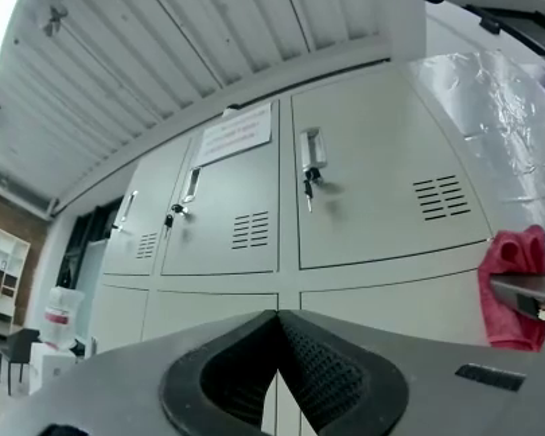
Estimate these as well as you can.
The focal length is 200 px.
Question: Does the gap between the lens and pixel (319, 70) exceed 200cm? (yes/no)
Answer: No

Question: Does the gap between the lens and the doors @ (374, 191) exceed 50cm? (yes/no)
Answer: No

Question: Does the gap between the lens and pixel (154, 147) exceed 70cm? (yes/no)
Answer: Yes

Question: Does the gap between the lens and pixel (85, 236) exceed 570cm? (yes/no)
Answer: No

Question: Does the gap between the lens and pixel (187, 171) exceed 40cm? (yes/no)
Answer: Yes

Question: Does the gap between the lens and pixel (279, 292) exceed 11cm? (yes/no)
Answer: Yes

